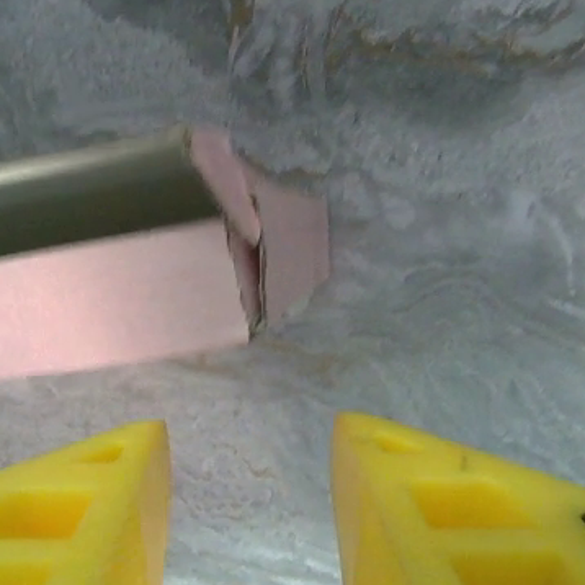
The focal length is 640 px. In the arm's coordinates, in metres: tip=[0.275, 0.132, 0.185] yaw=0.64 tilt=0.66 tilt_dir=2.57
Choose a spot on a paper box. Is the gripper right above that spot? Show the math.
Paper box: pixel (149, 247)
Going straight down, the gripper lands at: (362, 365)
Gap right in the image ≈ -0.032 m
Gap up in the image ≈ 0.035 m
Image right, in the arm's axes = (cos(yaw), sin(yaw)) = (cos(0.64), sin(0.64)) = (0.802, 0.597)
Image up, in the arm's axes = (-sin(yaw), cos(yaw)) = (-0.597, 0.802)
Move = gap right · image right + gap up · image up = -0.032 · (0.802, 0.597) + 0.035 · (-0.597, 0.802) = (-0.047, 0.009) m
Goal = tip + move = (0.275, 0.132) + (-0.047, 0.009) = (0.228, 0.141) m
Distance to move = √((-0.047)² + 0.009²) = 0.048 m
Lined up (within 0.02 m)? 0.048 ≥ 0.02, so no
